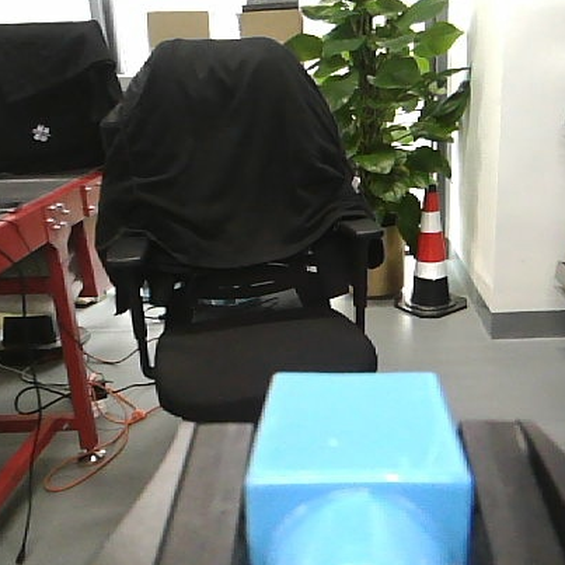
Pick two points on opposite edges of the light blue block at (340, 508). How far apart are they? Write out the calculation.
Physical size ≈ 2.8 cm
Edge pixels: (245, 509), (471, 507)
Apparent size = √((471 - 245)² + (509 - 507)²) = 226 px
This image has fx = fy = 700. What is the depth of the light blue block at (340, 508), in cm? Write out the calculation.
Depth = focal length · physical size / apparent size = 700 · 2.8 / 226 = 8.7 cm
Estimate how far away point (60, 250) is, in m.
1.805
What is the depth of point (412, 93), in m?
2.666
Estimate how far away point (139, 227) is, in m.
1.734
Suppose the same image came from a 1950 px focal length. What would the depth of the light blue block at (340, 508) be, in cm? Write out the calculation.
Depth = focal length · physical size / apparent size = 1950 · 2.8 / 226 = 24.2 cm
